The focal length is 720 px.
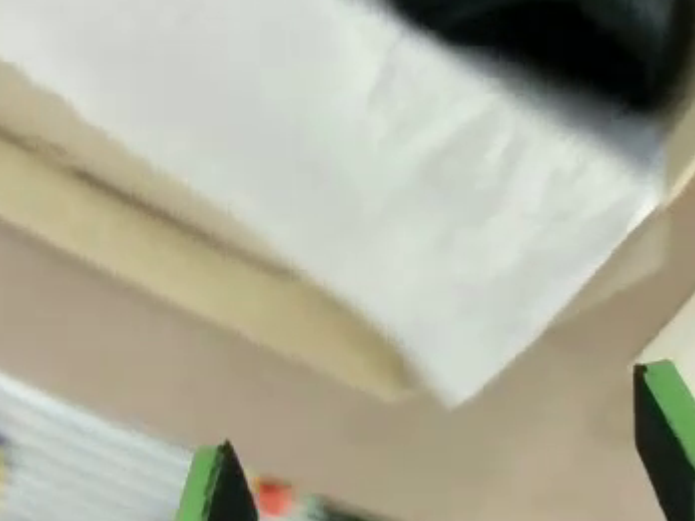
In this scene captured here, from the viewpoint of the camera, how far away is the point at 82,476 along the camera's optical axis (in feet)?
2.355

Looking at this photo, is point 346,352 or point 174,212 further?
point 346,352

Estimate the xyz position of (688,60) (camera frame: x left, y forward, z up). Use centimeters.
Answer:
(-16.5, 31.6, 9.5)

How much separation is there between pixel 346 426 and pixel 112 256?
216mm

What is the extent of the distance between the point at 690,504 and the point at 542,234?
0.750 ft

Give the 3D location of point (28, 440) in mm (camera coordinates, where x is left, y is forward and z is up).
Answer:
(330, 691, -189)

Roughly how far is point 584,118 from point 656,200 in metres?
0.047

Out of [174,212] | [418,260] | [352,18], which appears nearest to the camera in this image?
[352,18]

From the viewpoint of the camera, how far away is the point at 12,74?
0.369 metres

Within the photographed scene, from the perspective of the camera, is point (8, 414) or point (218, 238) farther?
point (8, 414)

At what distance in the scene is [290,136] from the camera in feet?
1.037

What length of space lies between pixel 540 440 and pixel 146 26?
0.416 meters

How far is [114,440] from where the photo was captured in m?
0.690

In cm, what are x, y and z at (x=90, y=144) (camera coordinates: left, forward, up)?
(14.6, 39.3, 6.5)

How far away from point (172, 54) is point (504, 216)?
160 mm

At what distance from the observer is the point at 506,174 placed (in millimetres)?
296

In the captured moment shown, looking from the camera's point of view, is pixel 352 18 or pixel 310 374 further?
pixel 310 374

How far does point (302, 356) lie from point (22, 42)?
0.806 ft

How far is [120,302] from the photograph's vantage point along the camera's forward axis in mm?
454

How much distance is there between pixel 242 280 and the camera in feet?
1.434

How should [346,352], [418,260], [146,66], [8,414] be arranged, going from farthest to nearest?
1. [8,414]
2. [346,352]
3. [418,260]
4. [146,66]

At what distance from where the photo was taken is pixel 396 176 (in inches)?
12.48

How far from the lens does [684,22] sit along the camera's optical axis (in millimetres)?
317
